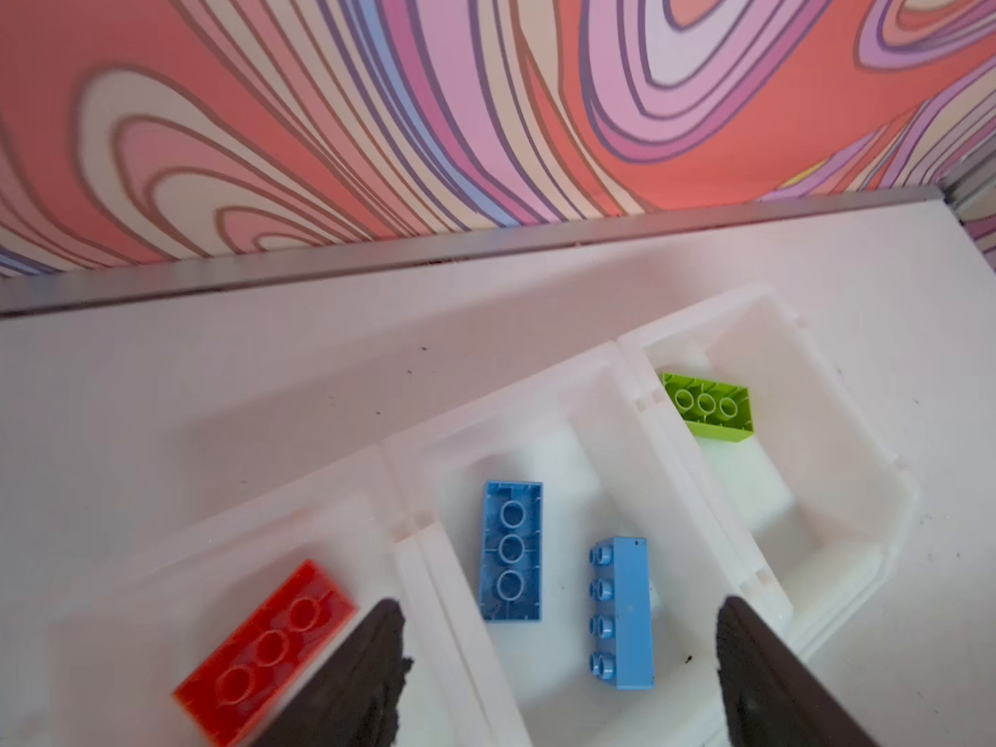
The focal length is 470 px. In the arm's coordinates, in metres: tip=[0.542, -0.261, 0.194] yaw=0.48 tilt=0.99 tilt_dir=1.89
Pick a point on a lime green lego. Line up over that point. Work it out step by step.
Lime green lego: pixel (711, 403)
Going straight down, the gripper lands at: (492, 635)
Gap right in the image ≈ 0.142 m
Gap up in the image ≈ 0.125 m
Image right, in the arm's axes = (cos(yaw), sin(yaw)) = (cos(0.48), sin(0.48)) = (0.887, 0.462)
Image up, in the arm's axes = (-sin(yaw), cos(yaw)) = (-0.462, 0.887)
Move = gap right × image right + gap up × image up = 0.142 × (0.887, 0.462) + 0.125 × (-0.462, 0.887) = (0.068, 0.176) m
Goal = tip + move = (0.542, -0.261) + (0.068, 0.176) = (0.610, -0.085) m
Distance to move = √(0.068² + 0.176²) = 0.189 m
Lined up before moving (within 0.02 m)? 0.189 ≥ 0.02, so no
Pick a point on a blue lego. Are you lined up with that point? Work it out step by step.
Blue lego: pixel (619, 556)
Going straight down, the gripper lands at: (492, 635)
Gap right in the image ≈ 0.069 m
Gap up in the image ≈ 0.033 m
Image right, in the arm's axes = (cos(yaw), sin(yaw)) = (cos(0.48), sin(0.48)) = (0.887, 0.462)
Image up, in the arm's axes = (-sin(yaw), cos(yaw)) = (-0.462, 0.887)
Move = gap right × image right + gap up × image up = 0.069 × (0.887, 0.462) + 0.033 × (-0.462, 0.887) = (0.046, 0.061) m
Goal = tip + move = (0.542, -0.261) + (0.046, 0.061) = (0.588, -0.200) m
Distance to move = √(0.046² + 0.061²) = 0.076 m
Lined up (within 0.02 m)? 0.076 ≥ 0.02, so no
